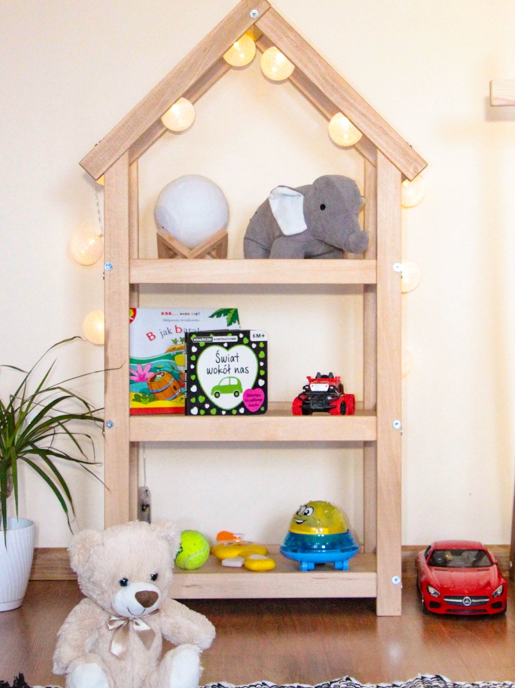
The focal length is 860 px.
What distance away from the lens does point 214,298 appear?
2.30 m

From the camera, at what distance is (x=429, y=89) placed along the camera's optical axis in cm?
230

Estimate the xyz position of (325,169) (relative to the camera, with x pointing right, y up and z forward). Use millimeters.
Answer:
(184, 471, 2307)

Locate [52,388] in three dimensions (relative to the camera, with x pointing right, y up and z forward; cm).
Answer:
(-52, -11, 217)

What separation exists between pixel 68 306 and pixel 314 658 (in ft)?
3.70

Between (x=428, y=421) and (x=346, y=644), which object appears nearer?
(x=346, y=644)

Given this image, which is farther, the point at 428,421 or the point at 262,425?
the point at 428,421

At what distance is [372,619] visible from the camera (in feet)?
6.38

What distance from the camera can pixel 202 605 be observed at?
2.06 metres

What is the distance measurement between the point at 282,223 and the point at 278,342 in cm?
40

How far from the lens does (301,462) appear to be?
2309mm

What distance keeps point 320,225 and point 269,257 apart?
17 centimetres

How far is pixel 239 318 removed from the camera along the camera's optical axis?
7.52 ft

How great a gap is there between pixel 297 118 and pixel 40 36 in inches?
28.1

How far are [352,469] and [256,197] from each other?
2.54 feet

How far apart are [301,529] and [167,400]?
17.7 inches

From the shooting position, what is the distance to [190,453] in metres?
2.31

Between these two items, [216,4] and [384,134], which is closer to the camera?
[384,134]

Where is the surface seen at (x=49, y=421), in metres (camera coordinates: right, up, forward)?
(-0.50, -0.19, 2.09)

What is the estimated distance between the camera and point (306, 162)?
230cm

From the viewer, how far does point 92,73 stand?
2.29 m
